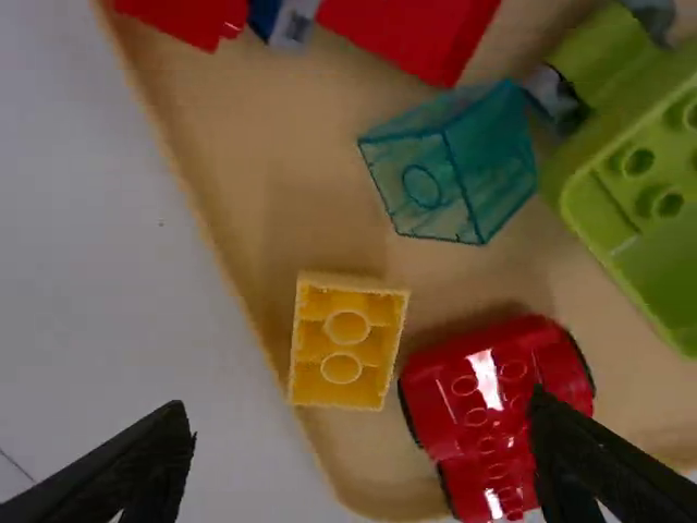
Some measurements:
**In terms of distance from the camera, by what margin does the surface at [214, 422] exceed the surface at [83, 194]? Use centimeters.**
5.1 cm

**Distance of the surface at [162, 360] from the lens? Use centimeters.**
17.1 cm

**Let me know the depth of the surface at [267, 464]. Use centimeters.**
20.3 cm

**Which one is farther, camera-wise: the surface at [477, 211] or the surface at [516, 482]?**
the surface at [516, 482]

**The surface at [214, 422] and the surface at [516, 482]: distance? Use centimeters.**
12.8 cm

